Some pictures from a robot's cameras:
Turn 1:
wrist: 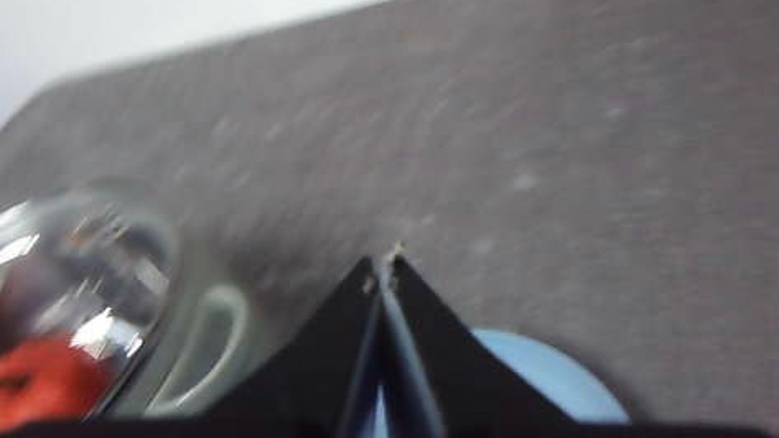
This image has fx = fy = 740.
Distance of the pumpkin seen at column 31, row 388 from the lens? 15.7 inches.
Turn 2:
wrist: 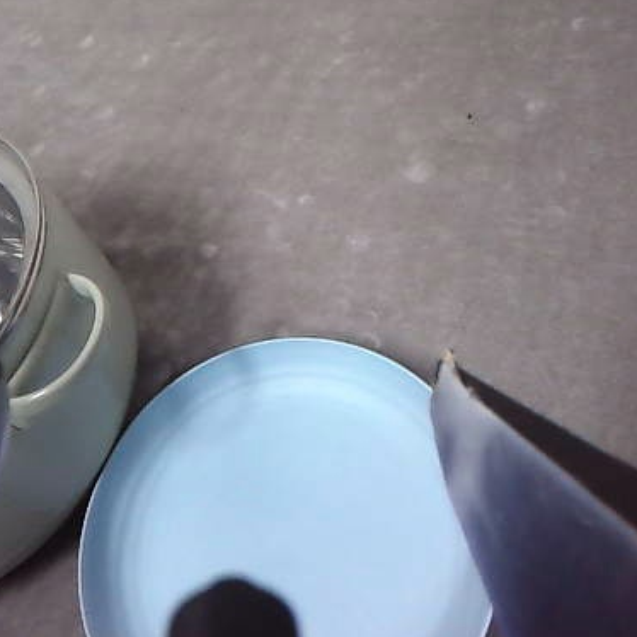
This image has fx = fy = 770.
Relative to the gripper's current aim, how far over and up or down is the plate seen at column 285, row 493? 1.3 inches to the right and 7.6 inches down.
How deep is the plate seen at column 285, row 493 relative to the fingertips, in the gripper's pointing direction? 7.9 inches.
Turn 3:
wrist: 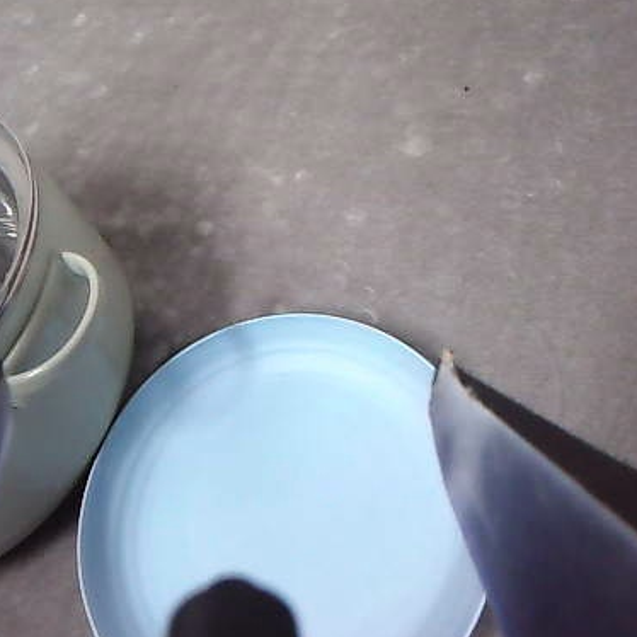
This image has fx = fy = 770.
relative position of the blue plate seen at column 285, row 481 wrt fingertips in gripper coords 1.3 inches to the right, 7.2 inches down and 7.8 inches forward.
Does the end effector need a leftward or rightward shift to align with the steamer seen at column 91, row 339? Left.
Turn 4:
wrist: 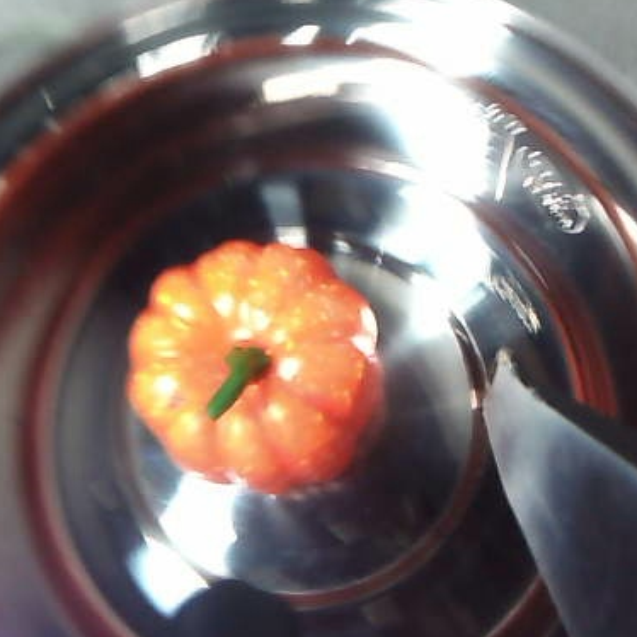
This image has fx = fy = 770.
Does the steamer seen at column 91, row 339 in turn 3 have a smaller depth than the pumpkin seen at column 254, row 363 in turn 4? No.
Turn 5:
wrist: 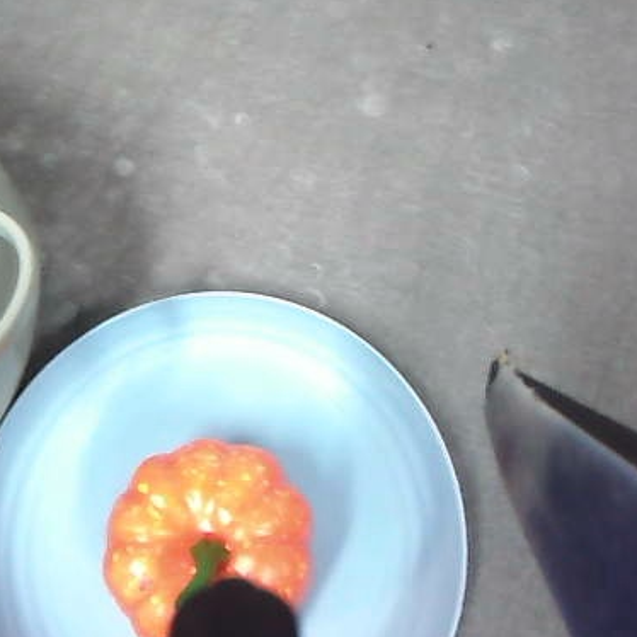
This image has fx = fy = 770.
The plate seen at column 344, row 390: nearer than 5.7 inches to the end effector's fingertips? No.
